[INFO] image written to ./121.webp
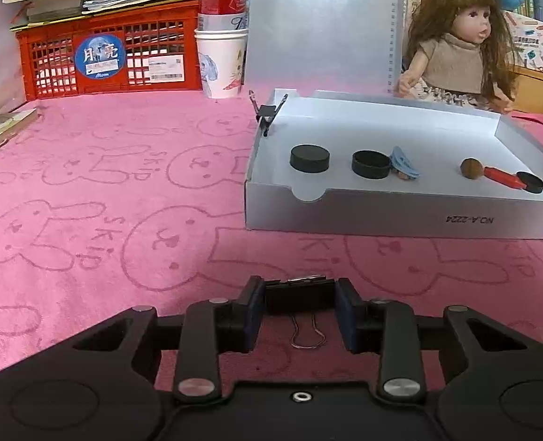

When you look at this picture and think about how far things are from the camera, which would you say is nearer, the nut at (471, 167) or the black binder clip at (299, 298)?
The black binder clip
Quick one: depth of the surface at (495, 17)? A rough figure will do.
Approx. 37 cm
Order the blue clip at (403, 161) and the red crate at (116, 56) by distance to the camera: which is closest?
The blue clip
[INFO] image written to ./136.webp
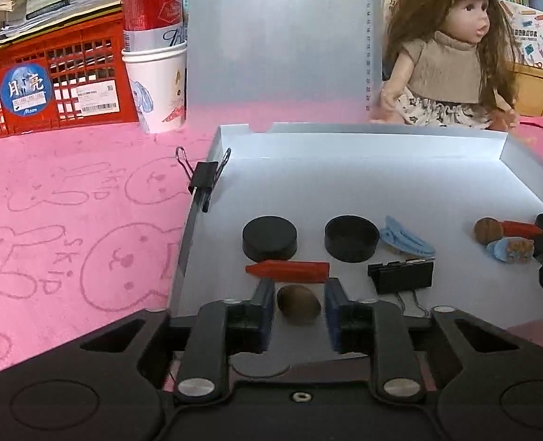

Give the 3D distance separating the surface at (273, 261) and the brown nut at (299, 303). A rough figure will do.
Approx. 3 cm
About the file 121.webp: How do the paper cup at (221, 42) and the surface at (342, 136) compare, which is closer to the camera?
The surface at (342, 136)
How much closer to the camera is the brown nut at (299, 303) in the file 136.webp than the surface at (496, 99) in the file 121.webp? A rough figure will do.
23 cm
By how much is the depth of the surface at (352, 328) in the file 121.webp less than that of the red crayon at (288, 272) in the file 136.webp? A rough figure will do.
9 cm
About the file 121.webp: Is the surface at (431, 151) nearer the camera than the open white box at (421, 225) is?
No
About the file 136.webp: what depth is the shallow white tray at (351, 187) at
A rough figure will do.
Approx. 27 cm
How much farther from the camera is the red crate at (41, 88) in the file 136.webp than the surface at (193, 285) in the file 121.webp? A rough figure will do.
20 cm
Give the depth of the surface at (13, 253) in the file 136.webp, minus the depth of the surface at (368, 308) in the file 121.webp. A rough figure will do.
11 cm
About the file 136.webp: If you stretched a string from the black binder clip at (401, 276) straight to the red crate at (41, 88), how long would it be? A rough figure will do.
Approx. 50 cm
